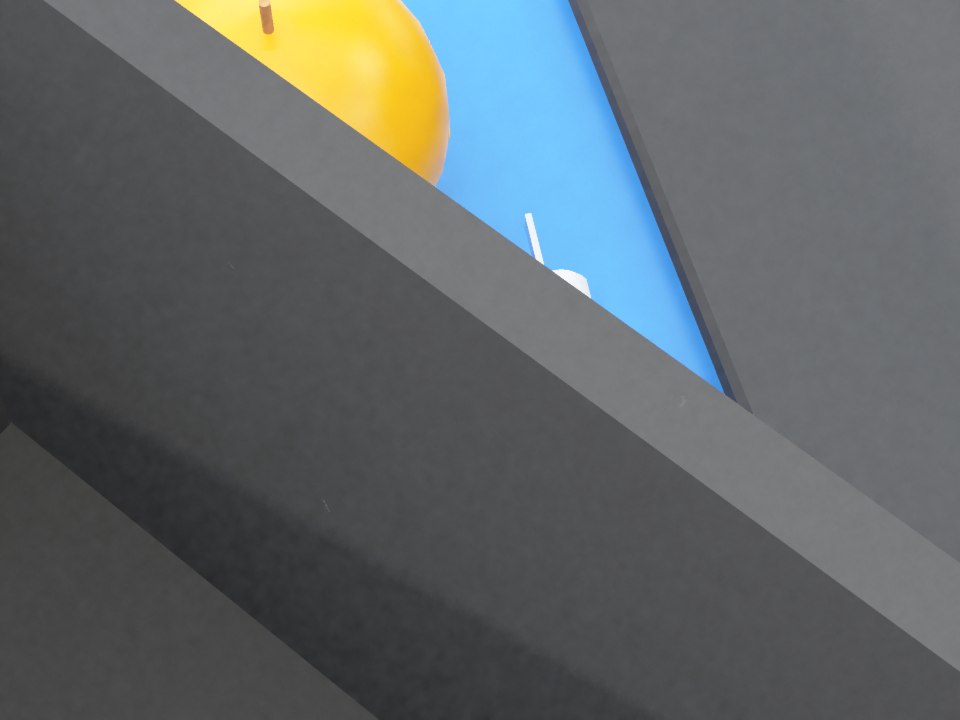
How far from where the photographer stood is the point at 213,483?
0.500 m

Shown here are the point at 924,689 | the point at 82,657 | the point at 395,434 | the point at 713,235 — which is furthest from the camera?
the point at 713,235

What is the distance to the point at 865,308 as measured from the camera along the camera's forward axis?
583mm

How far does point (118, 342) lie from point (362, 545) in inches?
2.39

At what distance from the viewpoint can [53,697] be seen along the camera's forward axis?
55.0 centimetres

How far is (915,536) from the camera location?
330 mm

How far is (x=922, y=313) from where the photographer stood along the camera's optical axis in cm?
58.2

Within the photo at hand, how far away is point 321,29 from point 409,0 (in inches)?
3.63

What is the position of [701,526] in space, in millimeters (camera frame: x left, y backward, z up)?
(-30, -345, -23)

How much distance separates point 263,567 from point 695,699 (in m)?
0.146

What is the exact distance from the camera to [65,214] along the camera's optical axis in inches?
17.28

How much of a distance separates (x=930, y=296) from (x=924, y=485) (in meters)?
0.048

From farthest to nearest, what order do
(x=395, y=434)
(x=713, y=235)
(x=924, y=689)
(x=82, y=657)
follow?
(x=713, y=235) > (x=82, y=657) > (x=395, y=434) > (x=924, y=689)

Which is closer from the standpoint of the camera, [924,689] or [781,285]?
[924,689]

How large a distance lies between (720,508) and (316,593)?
0.607 ft

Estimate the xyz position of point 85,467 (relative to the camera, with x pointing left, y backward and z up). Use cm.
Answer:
(8.8, -56.4, -2.4)

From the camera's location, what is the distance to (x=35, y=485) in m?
0.574

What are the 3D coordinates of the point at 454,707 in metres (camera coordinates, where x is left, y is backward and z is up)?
(0.005, -0.498, -0.068)

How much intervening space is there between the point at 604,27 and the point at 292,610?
176mm

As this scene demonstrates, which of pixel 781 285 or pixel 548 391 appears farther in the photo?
pixel 781 285

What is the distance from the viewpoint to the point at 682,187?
0.598 meters

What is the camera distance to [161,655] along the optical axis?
555 millimetres

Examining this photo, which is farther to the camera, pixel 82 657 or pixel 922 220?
pixel 922 220
